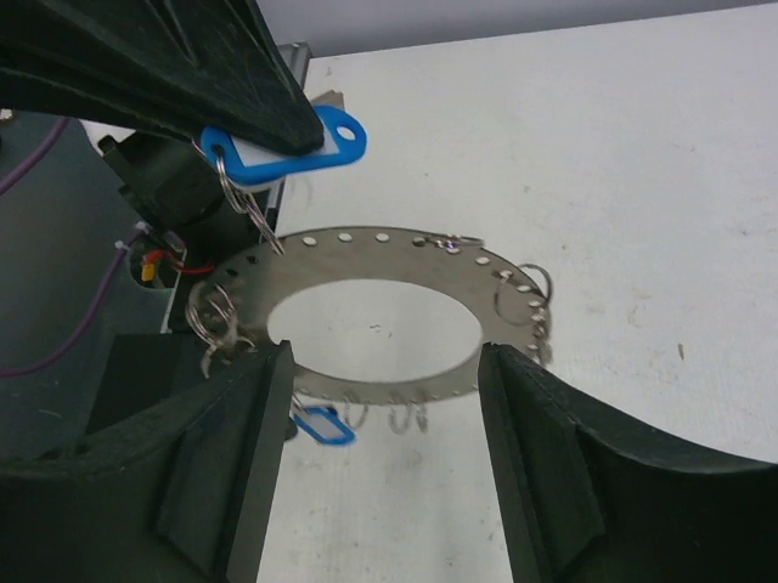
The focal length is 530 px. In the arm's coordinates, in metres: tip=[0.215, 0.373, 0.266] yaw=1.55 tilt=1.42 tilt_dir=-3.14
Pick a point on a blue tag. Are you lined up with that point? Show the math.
Blue tag: at (257, 167)
Where the gripper would land if lowered vertically: (452, 505)
Error right in the image: about -0.028 m
Error up in the image: about 0.041 m
Image right, in the arm's axes = (cos(yaw), sin(yaw)) = (cos(1.55), sin(1.55)) = (0.021, 1.000)
Image up, in the arm's axes = (-sin(yaw), cos(yaw)) = (-1.000, 0.021)
Move = error right * image right + error up * image up = -0.028 * (0.021, 1.000) + 0.041 * (-1.000, 0.021) = (-0.042, -0.027) m
Goal = tip + move = (0.215, 0.373) + (-0.042, -0.027) = (0.173, 0.346) m
Length of the move = sqrt((-0.042)^2 + (-0.027)^2) = 0.050 m
Lined up (within 0.02 m)? 0.050 >= 0.02, so no
